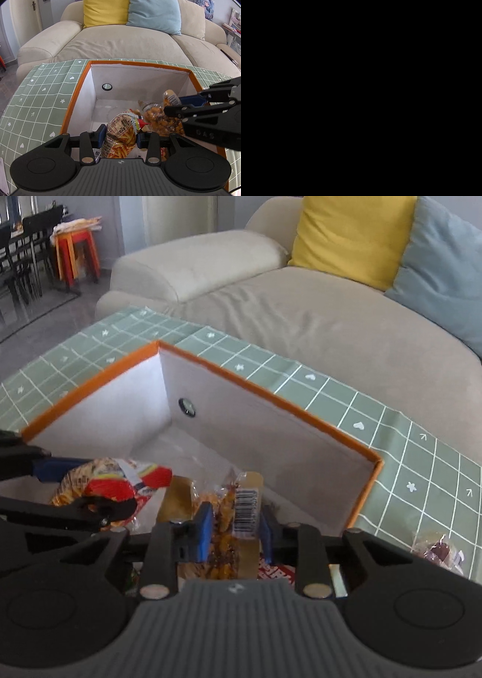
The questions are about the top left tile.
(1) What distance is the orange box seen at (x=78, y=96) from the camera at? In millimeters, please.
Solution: 159 mm
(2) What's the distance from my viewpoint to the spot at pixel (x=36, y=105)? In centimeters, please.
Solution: 26.8 cm
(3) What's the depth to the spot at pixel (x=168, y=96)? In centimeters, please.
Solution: 17.0 cm
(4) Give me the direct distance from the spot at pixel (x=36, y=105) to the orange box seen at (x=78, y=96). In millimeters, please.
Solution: 219 mm
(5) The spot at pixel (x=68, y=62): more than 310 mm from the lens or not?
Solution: Yes
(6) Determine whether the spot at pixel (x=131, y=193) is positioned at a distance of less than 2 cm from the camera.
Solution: No
